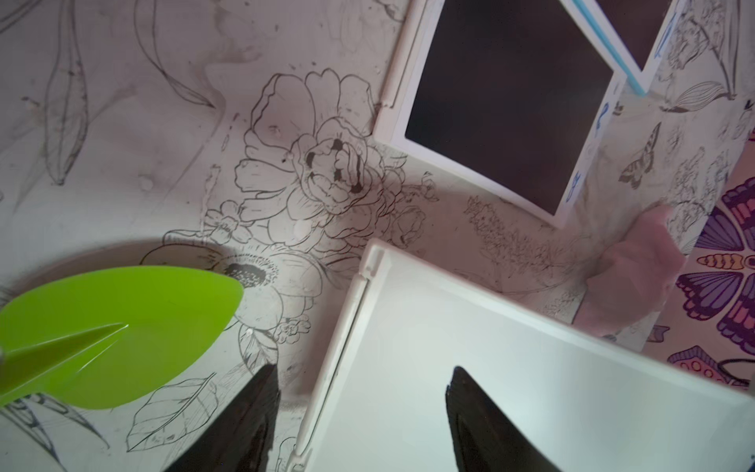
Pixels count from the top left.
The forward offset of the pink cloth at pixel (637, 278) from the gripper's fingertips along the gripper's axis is 7.7 inches.
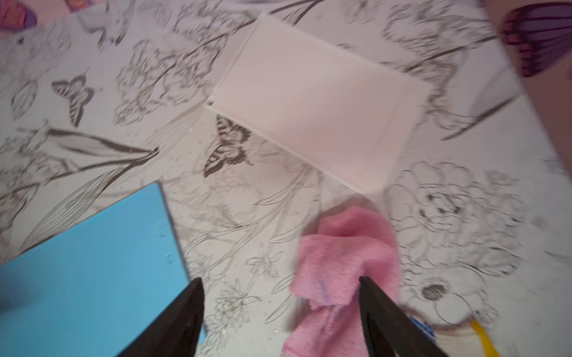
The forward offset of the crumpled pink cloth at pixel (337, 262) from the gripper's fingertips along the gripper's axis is 2.7 inches.
